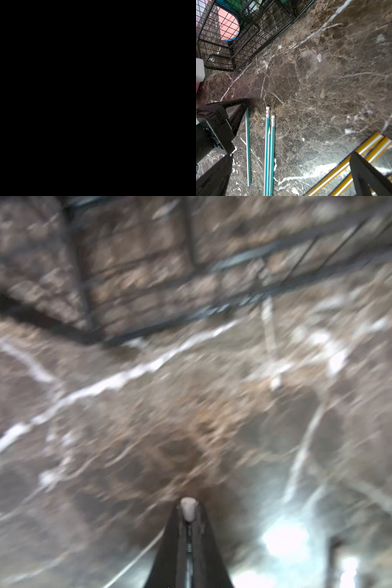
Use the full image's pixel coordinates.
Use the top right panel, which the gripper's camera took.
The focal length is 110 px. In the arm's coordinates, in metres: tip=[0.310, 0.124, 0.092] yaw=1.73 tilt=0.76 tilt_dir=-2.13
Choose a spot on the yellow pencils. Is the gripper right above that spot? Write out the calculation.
Yellow pencils: at (367, 147)
Where the gripper would land: (321, 136)
Error right in the image: about 0.054 m
Error up in the image: about -0.002 m
Image right, in the arm's axes = (cos(yaw), sin(yaw)) = (cos(1.73), sin(1.73)) = (-0.159, 0.987)
Image up, in the arm's axes = (-sin(yaw), cos(yaw)) = (-0.987, -0.159)
Move = error right * image right + error up * image up = 0.054 * (-0.159, 0.987) + (-0.002) * (-0.987, -0.159) = (-0.007, 0.054) m
Target = tip + move = (0.310, 0.124) + (-0.007, 0.054) = (0.303, 0.178) m
Length of the move = sqrt((-0.007)^2 + 0.054^2) = 0.054 m
Lined up (within 0.02 m)? 0.054 >= 0.02, so no
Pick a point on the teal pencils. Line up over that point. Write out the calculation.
Teal pencils: at (268, 152)
Where the gripper would land: (321, 136)
Error right in the image: about -0.100 m
Error up in the image: about -0.047 m
Image right, in the arm's axes = (cos(yaw), sin(yaw)) = (cos(1.73), sin(1.73)) = (-0.159, 0.987)
Image up, in the arm's axes = (-sin(yaw), cos(yaw)) = (-0.987, -0.159)
Move = error right * image right + error up * image up = -0.100 * (-0.159, 0.987) + (-0.047) * (-0.987, -0.159) = (0.062, -0.091) m
Target = tip + move = (0.310, 0.124) + (0.062, -0.091) = (0.372, 0.033) m
Length of the move = sqrt(0.062^2 + (-0.091)^2) = 0.110 m
Already lined up (within 0.02 m)? 0.110 >= 0.02, so no
